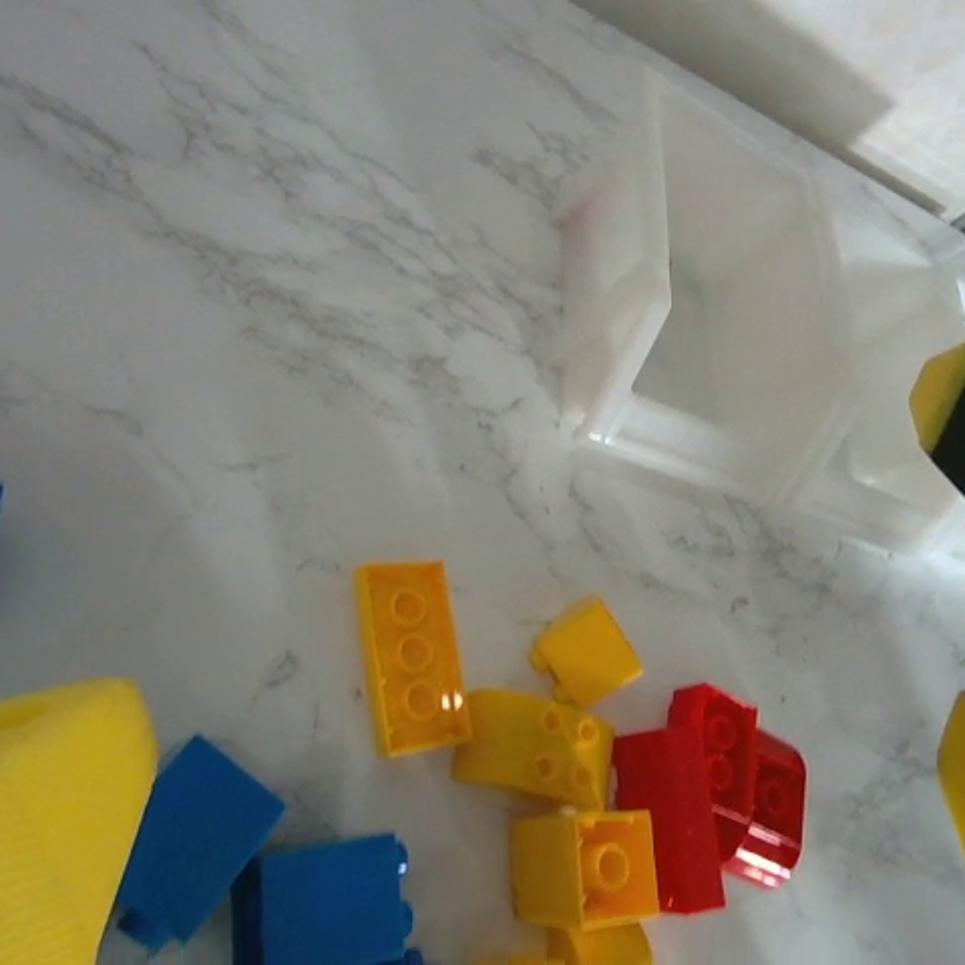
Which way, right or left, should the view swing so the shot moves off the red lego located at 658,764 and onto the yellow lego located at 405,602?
left
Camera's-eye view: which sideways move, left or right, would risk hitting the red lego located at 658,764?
right
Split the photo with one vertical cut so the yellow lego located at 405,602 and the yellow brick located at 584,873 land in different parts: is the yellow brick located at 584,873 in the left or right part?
right
